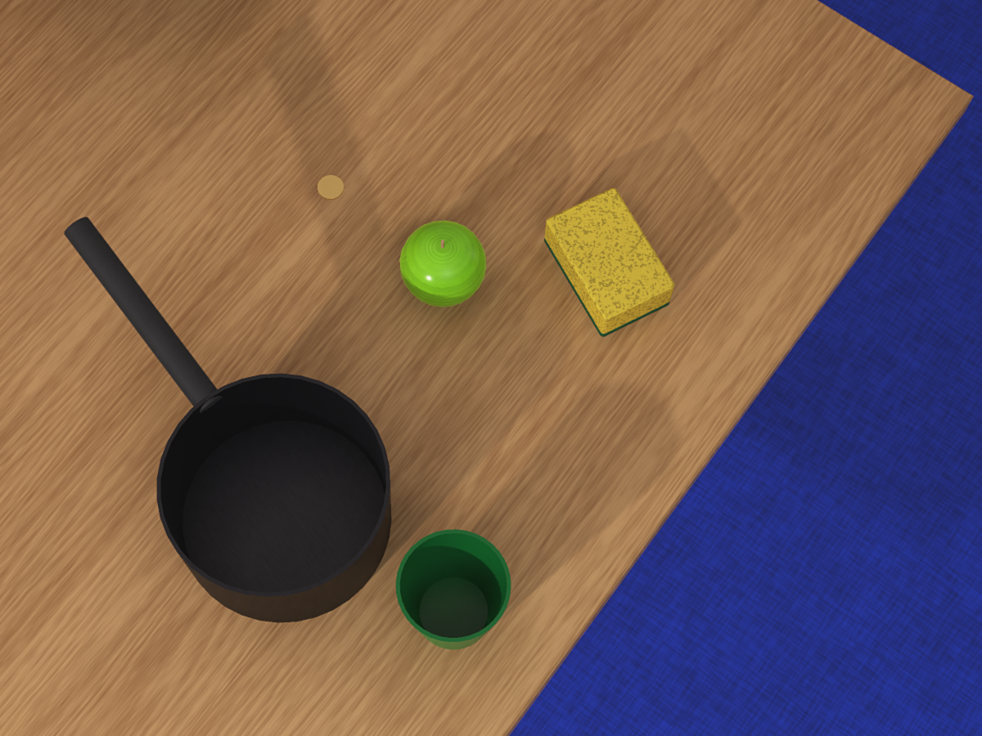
how wide the sponge is?
a) 0.07 meters b) 0.13 meters
a)
wondering how long the sponge is
a) 0.05 meters b) 0.01 meters c) 0.11 meters d) 0.03 meters
c)
I need the actual distance from the coin at (330, 187) to the sponge at (608, 262), not the on-screen one.
a) 0.25 meters b) 0.42 meters
a)
If you measured straight from the pot at (260, 473) to the cup at (453, 587) with a ruler, what would you get?
a) 0.26 meters b) 0.18 meters
b)
Estimate how far from the lens the pot is.
a) 1.96 meters b) 1.36 meters
b)
